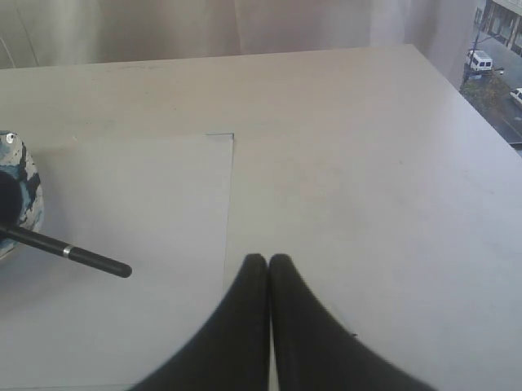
Input: Should someone push the brush handle at (53, 246) leftward, as the camera sees it, to bring it within the gripper's reach?
Options: no | yes
Output: no
Input: Suppose the paper at (142, 203) moved straight down the image without any sideways drift. Would it end up in the right half of the frame?
Options: yes | no
Output: no
Input: Say the brush handle at (53, 246) is blown leftward. Does it drift toward the edge or the middle of the image?
Options: the edge | the middle
Output: the edge
